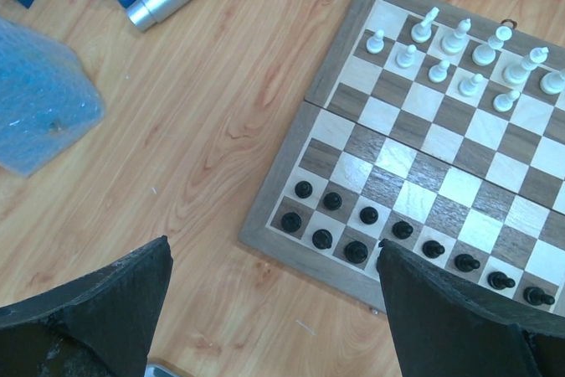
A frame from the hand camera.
| the board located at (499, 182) forward offset from the jaw tips along the gripper's pointing direction (centimeters) | 13.5 |
| the board L-R distance from jaws (centimeters) | right 19.6 |
| TCP to the translucent blue bubble-textured bag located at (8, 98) along tool axis (centimeters) | 16.3 |
| the translucent blue bubble-textured bag horizontal side vs hand | left |
